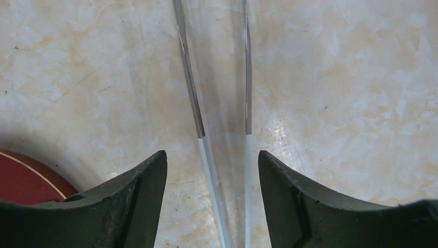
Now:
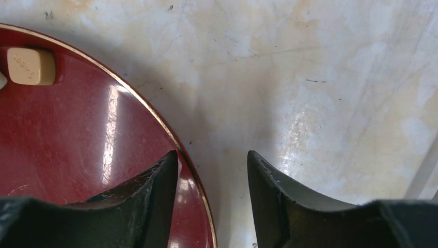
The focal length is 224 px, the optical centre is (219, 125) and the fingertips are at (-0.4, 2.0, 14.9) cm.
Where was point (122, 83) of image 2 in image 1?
out of view
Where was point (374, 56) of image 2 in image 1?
[126, 58]
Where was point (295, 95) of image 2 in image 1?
[98, 103]
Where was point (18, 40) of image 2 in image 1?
out of view
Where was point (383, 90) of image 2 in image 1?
[143, 74]
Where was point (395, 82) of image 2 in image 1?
[146, 66]
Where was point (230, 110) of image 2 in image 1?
[68, 132]
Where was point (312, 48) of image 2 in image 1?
[92, 73]
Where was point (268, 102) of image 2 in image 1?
[87, 115]
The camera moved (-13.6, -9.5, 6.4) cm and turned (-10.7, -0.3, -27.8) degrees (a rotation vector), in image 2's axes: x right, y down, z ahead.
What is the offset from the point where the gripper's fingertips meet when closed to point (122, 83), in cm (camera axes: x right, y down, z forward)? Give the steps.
In image 1: out of view, so can't triangulate
Depth by eye ≈ 14.5 cm
Right of the camera = (x - centre x) × depth / focal length = (122 - 219) × 14.5 / 224 = -6.3 cm
Down from the camera = (y - centre y) × depth / focal length = (83 - 125) × 14.5 / 224 = -2.7 cm
From the fingertips = (right, down, depth) - fingertips = (-6.3, -2.7, 14.5) - (-0.4, 2.0, 14.9) = (-5.9, -4.7, -0.4) cm
If I closed now, would that point be between the fingertips? no
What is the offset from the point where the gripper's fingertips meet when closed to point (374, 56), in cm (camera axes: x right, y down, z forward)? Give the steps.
In image 1: (126, 58)
Lens distortion: small
Without the rotation = (126, 58) rotated by (10.7, 0.3, 27.8) degrees = (175, -29)
Disparity in x = 175 - 374 = -199 px
Pixels from centre = 175 - 219 = -44 px
Depth = (focal length × move right - pixels from centre × move ahead) / disparity = (224 × (-13.6) - (-44) × 6.4) / (-199) = (-3046.4 - (-281.6)) / (-199) = -2764.8 / (-199) = 13.9 cm
Right of the camera ≈ 9.8 cm
Down from the camera ≈ -4.4 cm
From the fingertips = (right, down, depth) - fingertips = (9.8, -4.4, 13.9) - (-0.4, 2.0, 14.9) = (10.2, -6.4, -1.0) cm
If I closed now, would that point be between the fingertips? no
